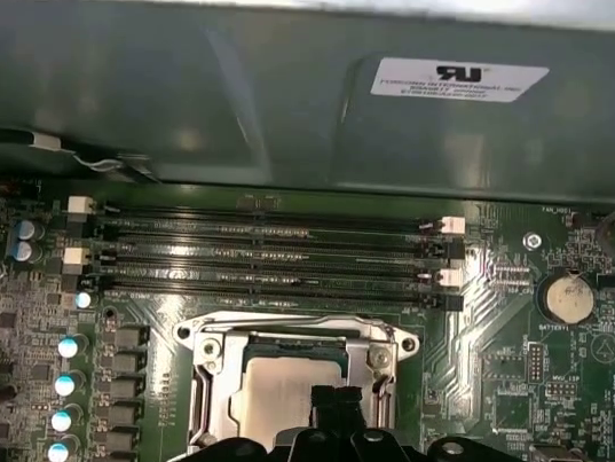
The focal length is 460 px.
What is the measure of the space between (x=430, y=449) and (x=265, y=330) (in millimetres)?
92

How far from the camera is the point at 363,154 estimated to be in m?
0.143

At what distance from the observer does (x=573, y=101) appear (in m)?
0.092

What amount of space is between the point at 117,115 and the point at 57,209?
0.092 metres

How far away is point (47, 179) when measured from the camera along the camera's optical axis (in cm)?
19.5

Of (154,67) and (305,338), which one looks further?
(305,338)

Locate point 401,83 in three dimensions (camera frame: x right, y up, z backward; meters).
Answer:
(0.018, 0.029, -0.089)

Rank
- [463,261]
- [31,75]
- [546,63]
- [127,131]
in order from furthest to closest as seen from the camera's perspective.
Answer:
[463,261], [127,131], [31,75], [546,63]

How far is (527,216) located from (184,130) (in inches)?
5.79

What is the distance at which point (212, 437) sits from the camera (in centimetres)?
18.1

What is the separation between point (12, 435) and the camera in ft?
0.606

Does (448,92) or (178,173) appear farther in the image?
(178,173)

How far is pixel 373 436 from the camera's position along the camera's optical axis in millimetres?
116

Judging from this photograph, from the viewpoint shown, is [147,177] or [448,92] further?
[147,177]

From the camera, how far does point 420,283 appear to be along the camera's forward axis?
18.9 centimetres

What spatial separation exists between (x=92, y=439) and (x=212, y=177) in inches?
4.69

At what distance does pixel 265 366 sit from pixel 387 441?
0.079 metres

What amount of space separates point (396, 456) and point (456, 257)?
0.093 meters

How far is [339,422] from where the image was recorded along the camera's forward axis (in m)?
0.128

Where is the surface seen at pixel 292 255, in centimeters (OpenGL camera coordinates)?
(-0.6, -1.0, -19.2)

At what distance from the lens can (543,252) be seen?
19.5 centimetres

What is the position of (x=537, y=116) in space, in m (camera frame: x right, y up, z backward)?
(0.052, 0.026, -0.102)

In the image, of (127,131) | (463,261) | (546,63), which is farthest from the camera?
(463,261)
